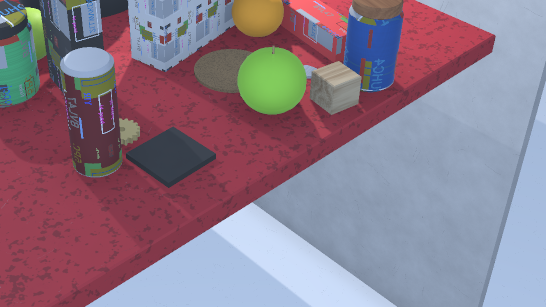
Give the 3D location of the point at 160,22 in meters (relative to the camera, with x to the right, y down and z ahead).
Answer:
(-0.136, -0.158, 0.991)

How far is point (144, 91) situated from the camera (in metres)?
0.999

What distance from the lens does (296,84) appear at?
3.064ft

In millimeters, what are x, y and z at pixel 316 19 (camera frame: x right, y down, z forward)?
(56, -174, 1076)

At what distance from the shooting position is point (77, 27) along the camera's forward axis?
0.893 metres

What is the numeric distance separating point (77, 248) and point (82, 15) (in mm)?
262

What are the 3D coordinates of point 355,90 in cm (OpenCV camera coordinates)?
(9.6, -7.4, 97.7)

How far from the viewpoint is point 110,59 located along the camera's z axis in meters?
0.807

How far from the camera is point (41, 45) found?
1.011 metres

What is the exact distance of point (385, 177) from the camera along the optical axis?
1656mm

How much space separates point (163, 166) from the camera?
87.9cm

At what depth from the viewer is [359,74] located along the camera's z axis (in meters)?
0.998

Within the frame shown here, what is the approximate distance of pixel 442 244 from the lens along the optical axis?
1.623 meters
